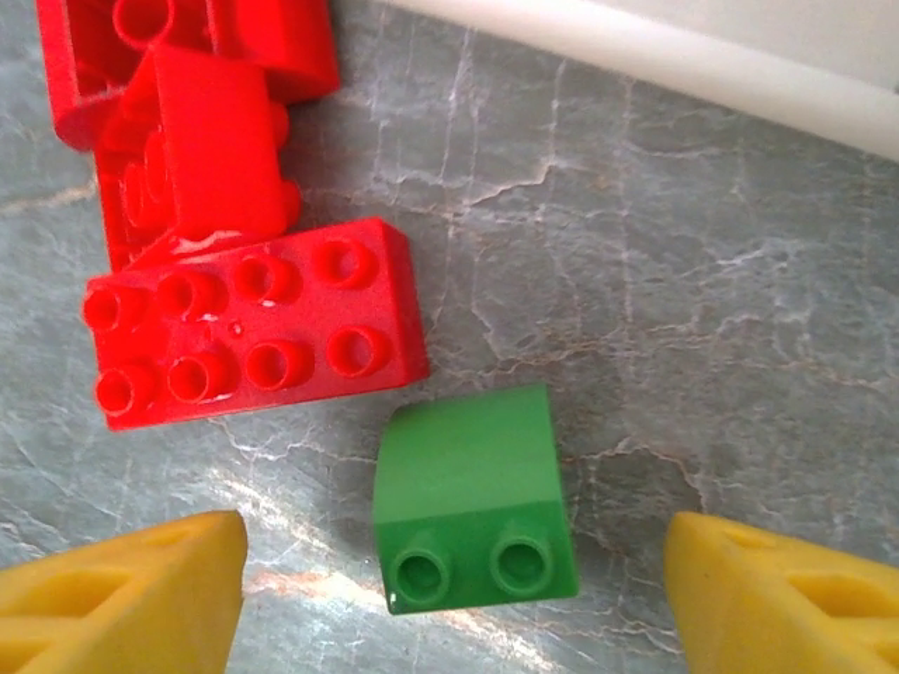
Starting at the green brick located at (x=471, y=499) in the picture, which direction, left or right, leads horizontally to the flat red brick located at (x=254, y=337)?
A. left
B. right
A
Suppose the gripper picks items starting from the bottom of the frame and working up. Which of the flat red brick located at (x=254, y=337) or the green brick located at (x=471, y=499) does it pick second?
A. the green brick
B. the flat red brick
B
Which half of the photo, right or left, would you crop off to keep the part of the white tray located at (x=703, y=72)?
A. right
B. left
B
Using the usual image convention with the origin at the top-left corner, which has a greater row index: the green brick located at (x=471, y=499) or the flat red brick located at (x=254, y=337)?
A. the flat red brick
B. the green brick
B
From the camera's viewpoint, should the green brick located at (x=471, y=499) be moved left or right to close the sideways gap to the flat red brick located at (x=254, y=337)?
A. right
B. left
B
